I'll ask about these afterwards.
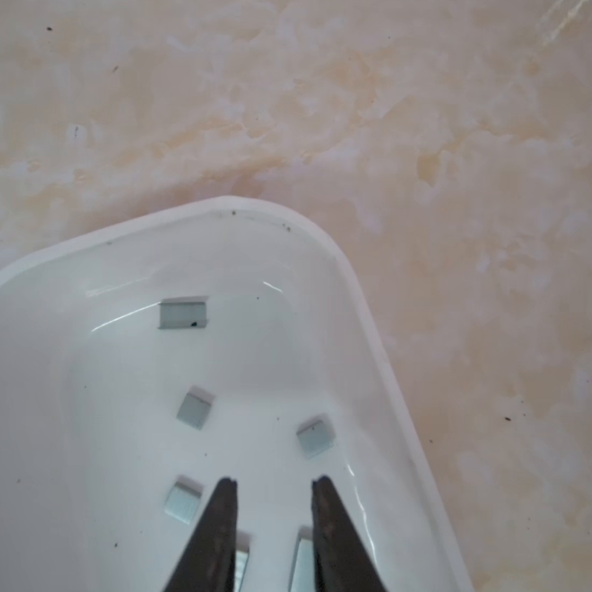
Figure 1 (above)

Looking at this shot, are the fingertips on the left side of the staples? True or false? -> False
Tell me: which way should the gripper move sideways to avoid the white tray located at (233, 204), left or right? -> Right
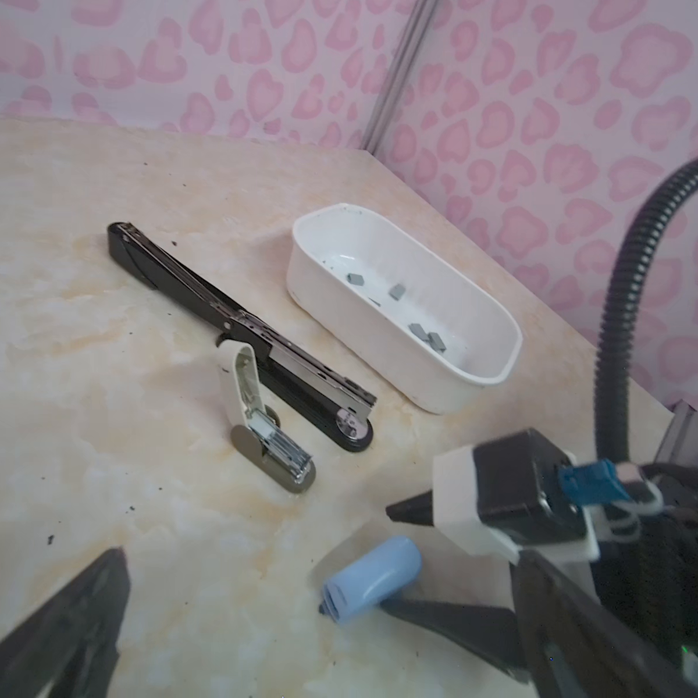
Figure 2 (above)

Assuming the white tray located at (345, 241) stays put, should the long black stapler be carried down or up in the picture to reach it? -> Up
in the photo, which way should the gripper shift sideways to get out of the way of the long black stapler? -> Left
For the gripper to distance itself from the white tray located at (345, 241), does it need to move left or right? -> Left
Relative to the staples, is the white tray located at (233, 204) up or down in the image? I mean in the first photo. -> Up
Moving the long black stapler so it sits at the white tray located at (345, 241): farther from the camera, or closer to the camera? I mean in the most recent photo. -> Farther
